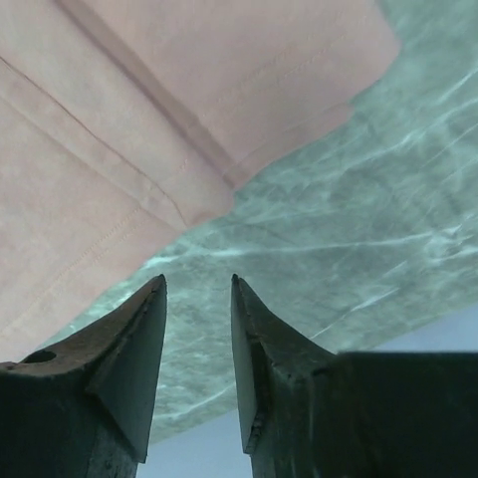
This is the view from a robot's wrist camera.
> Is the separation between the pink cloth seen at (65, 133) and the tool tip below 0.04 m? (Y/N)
N
